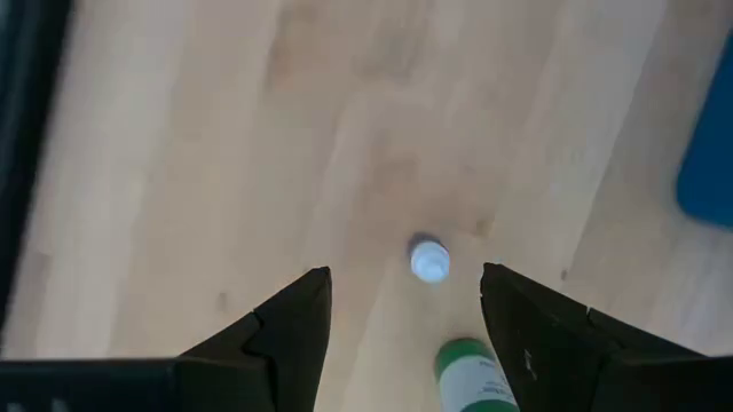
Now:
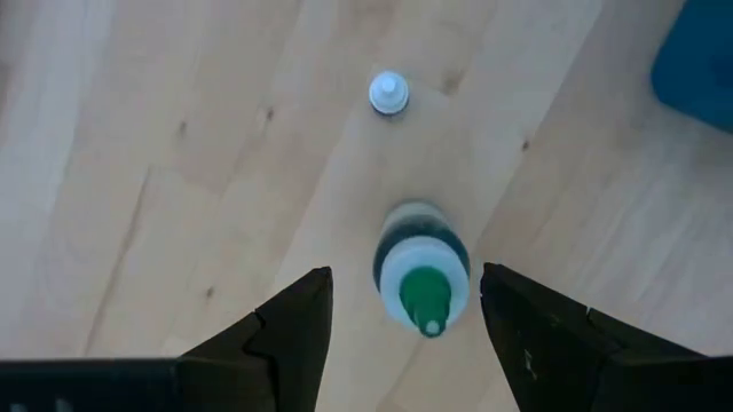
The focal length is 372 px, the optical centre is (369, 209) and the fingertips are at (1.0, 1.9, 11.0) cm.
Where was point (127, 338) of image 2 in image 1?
out of view
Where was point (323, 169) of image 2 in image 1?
[367, 325]
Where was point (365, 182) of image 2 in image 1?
[410, 330]
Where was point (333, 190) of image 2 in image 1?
[380, 342]
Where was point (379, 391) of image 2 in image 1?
out of view
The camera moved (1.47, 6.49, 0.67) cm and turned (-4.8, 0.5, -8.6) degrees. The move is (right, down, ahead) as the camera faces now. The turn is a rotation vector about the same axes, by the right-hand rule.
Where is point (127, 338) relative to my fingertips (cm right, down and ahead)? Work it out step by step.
Match in image 1: out of view, so can't triangulate
Depth ≈ 22.3 cm
Right of the camera ≈ -14.7 cm
Down from the camera ≈ 7.8 cm
Offset = (right, down, depth) − fingertips = (-14.7, 7.8, 22.3) − (1.0, 1.9, 11.0) = (-15.7, 5.9, 11.3) cm
Between the fingers? no
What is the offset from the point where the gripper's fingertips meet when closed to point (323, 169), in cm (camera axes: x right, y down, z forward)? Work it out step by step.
Match in image 1: (367, 325)
Lens distortion: small
With the camera's turn undone = (367, 325) rotated by (4.8, -0.5, 8.6) degrees = (349, 290)
Disparity in y = 290 − 169 = 121 px
Pixels from centre = 290 − 209 = 81 px
Depth = (focal length × move down − pixels from centre × move ahead) ÷ disparity = (372 × 6.49 − 81 × 0.67) ÷ 121 = (2414.28 − 54.27) ÷ 121 = 2360.01 ÷ 121 = 19.5 cm
Right of the camera = (x − centre x) × depth ÷ focal length = (323 − 369) × 19.5 ÷ 372 = -2.4 cm
Down from the camera = (y − centre y) × depth ÷ focal length = (169 − 209) × 19.5 ÷ 372 = -2.1 cm
Offset = (right, down, depth) − fingertips = (-2.4, -2.1, 19.5) − (1.0, 1.9, 11.0) = (-3.4, -4.0, 8.5) cm
Between the fingers? no
